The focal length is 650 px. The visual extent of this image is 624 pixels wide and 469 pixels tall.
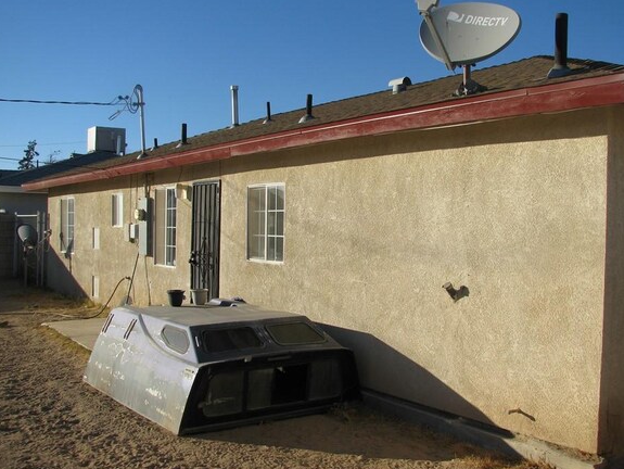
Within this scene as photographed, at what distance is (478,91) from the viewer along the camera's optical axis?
19.8 feet

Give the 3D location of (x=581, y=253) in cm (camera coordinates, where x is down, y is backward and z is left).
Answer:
(14, -486, -201)

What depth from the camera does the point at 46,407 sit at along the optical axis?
6.65 metres

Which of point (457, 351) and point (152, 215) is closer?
point (457, 351)

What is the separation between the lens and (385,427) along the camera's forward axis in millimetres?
6022

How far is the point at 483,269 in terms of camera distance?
5.57 metres

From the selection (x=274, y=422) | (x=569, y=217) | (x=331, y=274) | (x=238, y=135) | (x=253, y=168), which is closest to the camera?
(x=569, y=217)

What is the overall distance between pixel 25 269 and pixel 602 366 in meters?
16.5

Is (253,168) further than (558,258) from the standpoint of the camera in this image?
Yes

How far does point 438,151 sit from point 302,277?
2.48m

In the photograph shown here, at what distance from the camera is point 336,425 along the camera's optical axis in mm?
6062

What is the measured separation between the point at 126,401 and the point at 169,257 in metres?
5.09

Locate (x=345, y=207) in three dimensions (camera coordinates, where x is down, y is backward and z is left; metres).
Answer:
(-0.29, -7.08, -0.36)

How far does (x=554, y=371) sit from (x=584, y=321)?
48 cm

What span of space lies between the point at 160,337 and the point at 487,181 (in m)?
3.37

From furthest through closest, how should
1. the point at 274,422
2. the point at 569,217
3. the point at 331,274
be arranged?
the point at 331,274 → the point at 274,422 → the point at 569,217

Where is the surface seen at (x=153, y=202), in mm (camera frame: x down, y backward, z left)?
(-573, -11769, 2836)

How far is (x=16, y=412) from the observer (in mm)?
6515

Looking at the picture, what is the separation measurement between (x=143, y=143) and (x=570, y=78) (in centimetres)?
1067

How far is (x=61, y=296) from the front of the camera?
1580 cm

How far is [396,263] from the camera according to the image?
21.1 feet

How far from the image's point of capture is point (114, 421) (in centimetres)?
613
